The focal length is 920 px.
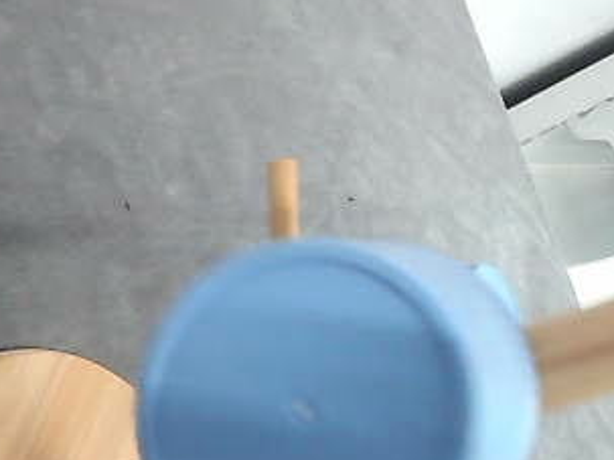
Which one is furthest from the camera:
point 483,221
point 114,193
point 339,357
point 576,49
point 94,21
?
point 576,49

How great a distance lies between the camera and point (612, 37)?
1537 millimetres

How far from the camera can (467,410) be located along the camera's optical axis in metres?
0.190

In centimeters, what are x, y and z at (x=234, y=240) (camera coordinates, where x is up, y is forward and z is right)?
(-0.6, 55.6, -4.4)

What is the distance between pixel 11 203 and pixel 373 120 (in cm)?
38.5

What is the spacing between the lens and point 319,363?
0.660 feet

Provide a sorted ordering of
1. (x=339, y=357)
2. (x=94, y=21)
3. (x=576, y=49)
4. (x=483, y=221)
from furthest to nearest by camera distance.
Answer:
(x=576, y=49), (x=483, y=221), (x=94, y=21), (x=339, y=357)

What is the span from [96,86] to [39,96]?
44mm

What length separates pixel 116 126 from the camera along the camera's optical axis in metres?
0.514

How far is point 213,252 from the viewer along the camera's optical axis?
1.765 ft

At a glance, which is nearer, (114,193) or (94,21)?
(114,193)

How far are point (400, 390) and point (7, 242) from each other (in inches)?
11.02

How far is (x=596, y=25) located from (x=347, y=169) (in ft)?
2.982

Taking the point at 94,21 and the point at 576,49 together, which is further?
the point at 576,49

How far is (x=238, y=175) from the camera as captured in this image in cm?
58.5

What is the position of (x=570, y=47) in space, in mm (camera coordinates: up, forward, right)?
(288, 1508, 418)

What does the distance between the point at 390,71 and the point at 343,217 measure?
203 millimetres

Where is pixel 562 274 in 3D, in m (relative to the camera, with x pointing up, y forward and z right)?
(-0.047, 0.964, 0.265)

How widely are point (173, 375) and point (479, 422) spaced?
2.76 inches

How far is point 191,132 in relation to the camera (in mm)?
564

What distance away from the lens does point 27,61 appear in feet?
1.574

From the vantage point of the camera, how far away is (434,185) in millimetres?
804

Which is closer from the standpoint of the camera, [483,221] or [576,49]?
[483,221]
